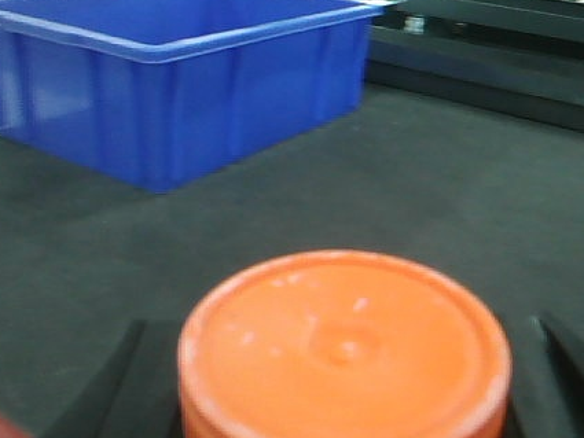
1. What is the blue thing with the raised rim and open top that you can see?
It is a bin.
2. Looking at this photo, would you say point (x=105, y=136) is nearer to the camera than point (x=135, y=245)?
no
3. What's the distance to point (x=215, y=210) from the camera position? Roughly is fine. Don't use digits.
seventy-five centimetres
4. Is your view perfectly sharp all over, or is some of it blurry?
Some of it is blurry, especially the things closest to the camera.
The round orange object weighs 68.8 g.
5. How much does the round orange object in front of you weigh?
It weighs 68.8 g.
6. Compared with point (x=410, y=96), is the spot near (x=345, y=365) closer to the camera?
yes
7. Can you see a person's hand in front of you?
No, there isn't one.
8. What distance is point (x=448, y=205) from the camera at? Roughly is fine. Don't use digits.
seventy-eight centimetres
